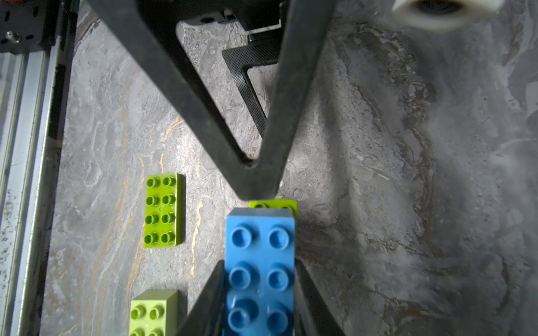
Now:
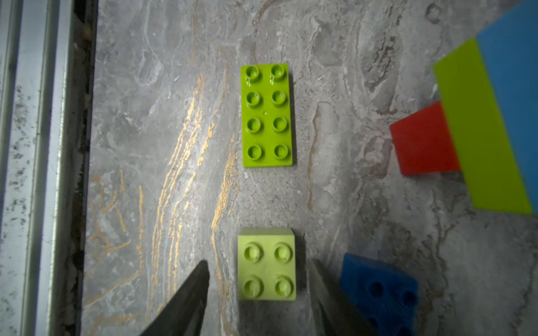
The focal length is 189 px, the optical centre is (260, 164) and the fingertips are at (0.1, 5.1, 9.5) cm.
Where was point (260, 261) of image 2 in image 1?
[144, 319]
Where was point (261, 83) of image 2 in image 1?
[158, 188]
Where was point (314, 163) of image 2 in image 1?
[196, 241]
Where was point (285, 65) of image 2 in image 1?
[174, 175]
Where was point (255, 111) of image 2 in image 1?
[154, 208]
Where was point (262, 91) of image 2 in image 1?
[159, 193]
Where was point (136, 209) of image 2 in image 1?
[78, 277]
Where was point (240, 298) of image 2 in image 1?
out of view
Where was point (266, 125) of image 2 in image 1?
[160, 218]
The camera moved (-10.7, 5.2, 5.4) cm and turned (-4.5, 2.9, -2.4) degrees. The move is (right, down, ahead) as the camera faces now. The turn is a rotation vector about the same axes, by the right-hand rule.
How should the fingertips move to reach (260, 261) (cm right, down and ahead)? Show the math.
Match in image 1: (144, 319)
Lens distortion: small
Corrected for the turn = (144, 319) rotated by (4.5, -2.9, 2.4) degrees = (132, 295)
Shift in x = 132 − 260 = -128 px
Pixels from centre = 132 − 260 = -128 px
Depth = (focal length × move right − pixels from centre × move ahead) ÷ shift = (189 × (-10.7) − (-128) × 5.4) ÷ (-128) = (-2022.3 − (-691.2)) ÷ (-128) = -1331.1 ÷ (-128) = 10.4 cm
Right of the camera ≈ 0.0 cm
Down from the camera ≈ 5.0 cm
From the fingertips = (right, down, depth) − fingertips = (0.0, 5.0, 10.4) − (0.1, 5.1, 9.5) = (-0.1, -0.1, 0.9) cm
If I closed now, would that point be between the fingertips? maybe
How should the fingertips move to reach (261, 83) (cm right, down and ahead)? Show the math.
Match in image 1: (158, 188)
Lens distortion: small
Corrected for the turn = (158, 188) rotated by (4.5, -2.9, 2.4) degrees = (145, 169)
Shift in x = 145 − 261 = -116 px
Pixels from centre = 145 − 260 = -115 px
Depth = (focal length × move right − pixels from centre × move ahead) ÷ shift = (189 × (-10.7) − (-115) × 5.4) ÷ (-116) = (-2022.3 − (-621)) ÷ (-116) = -1401.3 ÷ (-116) = 12.1 cm
Right of the camera ≈ 0.0 cm
Down from the camera ≈ -4.8 cm
From the fingertips = (right, down, depth) − fingertips = (0.0, -4.8, 12.1) − (0.1, 5.1, 9.5) = (-0.1, -9.9, 2.6) cm
If I closed now, would that point be between the fingertips? no
